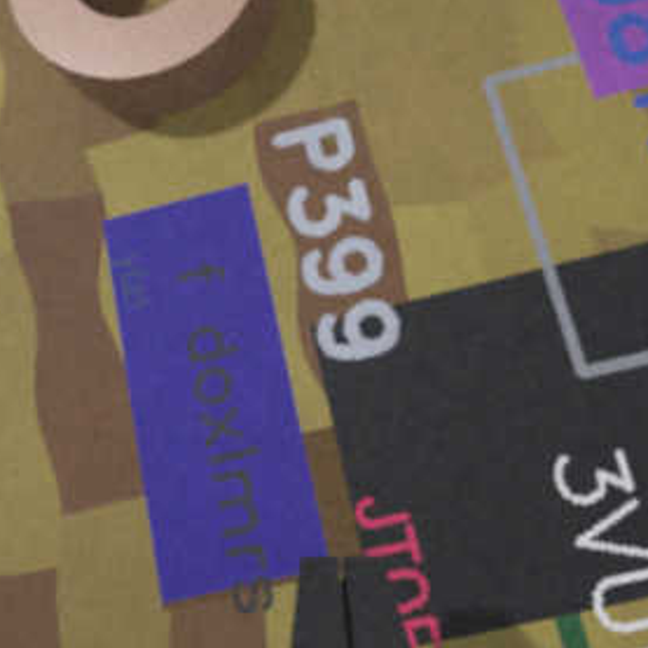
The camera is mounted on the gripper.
Operator: How far is the surface at column 207, row 525 to the surface at column 272, row 455?
Robot: 2.1 centimeters.
Operator: Please report the distance between the lens and the surface at column 272, row 455.
A. 14.7 centimeters
B. 7.5 centimeters
Robot: A.
Operator: Work out how far the surface at column 115, row 609 is from the camera's viewpoint.
A. 7.8 centimeters
B. 51.2 centimeters
C. 27.3 centimeters
D. 14.6 centimeters
Robot: D.
Operator: Give me the direct distance from the surface at column 115, row 609 to the surface at column 85, row 181.
A. 4.8 centimeters
B. 2.3 centimeters
C. 9.9 centimeters
D. 20.8 centimeters
Robot: C.
Operator: Give me the range from the camera to the surface at column 85, row 181.
A. 16.1 centimeters
B. 8.1 centimeters
C. 4.1 centimeters
Robot: A.
Operator: what depth is the surface at column 207, row 525 at
A. 34.9 centimeters
B. 14.6 centimeters
C. 54.0 centimeters
D. 22.6 centimeters
Robot: B.
Operator: i need the depth for the surface at column 583, row 279
A. 14.5 centimeters
B. 22.8 centimeters
Robot: A.
